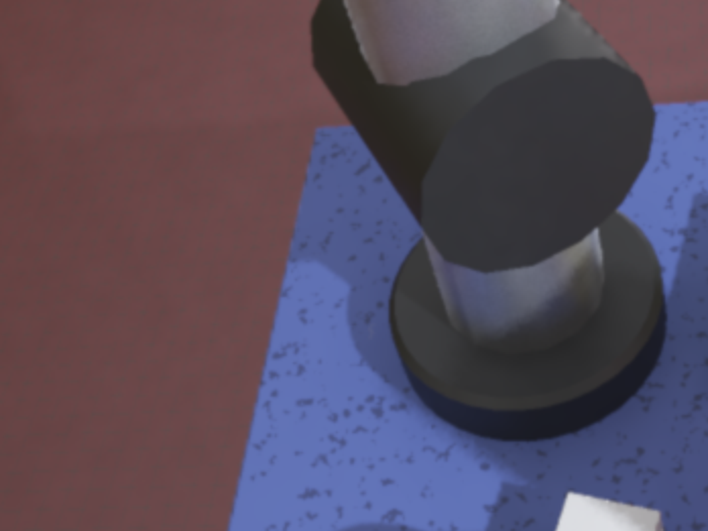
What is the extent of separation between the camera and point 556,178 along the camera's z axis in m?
0.490

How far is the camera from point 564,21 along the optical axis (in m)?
0.473

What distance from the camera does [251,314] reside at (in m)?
1.943

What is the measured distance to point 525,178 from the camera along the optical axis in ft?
1.587

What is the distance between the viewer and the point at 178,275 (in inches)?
79.86

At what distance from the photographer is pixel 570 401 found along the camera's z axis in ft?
1.893

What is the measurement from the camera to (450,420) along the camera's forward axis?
0.612 m
